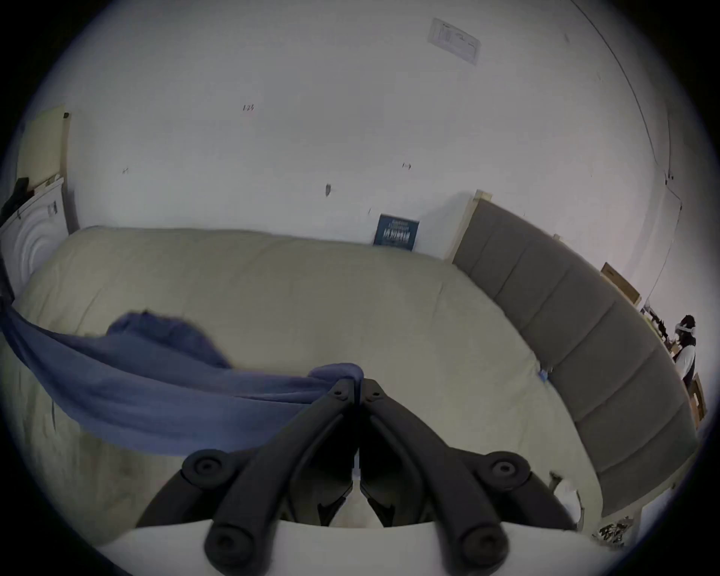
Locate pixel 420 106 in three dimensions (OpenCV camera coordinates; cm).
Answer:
(22.0, -66.1, 56.7)

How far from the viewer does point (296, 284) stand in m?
0.51

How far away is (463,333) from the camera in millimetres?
468

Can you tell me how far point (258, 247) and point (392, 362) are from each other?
20.80 inches

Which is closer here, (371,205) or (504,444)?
(504,444)

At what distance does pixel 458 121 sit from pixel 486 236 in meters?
0.48

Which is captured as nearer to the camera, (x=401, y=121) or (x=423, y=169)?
(x=401, y=121)

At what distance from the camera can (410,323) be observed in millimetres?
471

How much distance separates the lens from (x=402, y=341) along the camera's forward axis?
1.384ft

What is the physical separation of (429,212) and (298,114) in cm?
63.4

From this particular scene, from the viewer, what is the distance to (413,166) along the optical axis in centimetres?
71.0

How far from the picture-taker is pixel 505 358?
40.5 centimetres

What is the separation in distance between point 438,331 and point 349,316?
0.21 meters

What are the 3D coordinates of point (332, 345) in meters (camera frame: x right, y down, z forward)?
(-0.051, 0.105, 0.380)

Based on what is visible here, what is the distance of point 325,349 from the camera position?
36.9 centimetres

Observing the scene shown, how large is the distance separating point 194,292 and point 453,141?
98.3 cm

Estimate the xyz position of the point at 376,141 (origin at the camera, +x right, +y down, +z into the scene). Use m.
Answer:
(0.057, -0.520, 0.639)

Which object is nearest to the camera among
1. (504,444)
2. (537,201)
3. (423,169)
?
(504,444)

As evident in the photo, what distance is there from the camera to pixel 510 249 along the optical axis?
1.869 ft

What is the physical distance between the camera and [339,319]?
441 millimetres

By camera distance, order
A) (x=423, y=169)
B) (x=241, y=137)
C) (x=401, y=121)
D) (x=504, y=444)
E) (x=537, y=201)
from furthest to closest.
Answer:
(x=537, y=201) → (x=423, y=169) → (x=401, y=121) → (x=241, y=137) → (x=504, y=444)

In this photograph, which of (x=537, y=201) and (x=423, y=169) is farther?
(x=537, y=201)

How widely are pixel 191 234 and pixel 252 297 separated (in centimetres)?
46.9
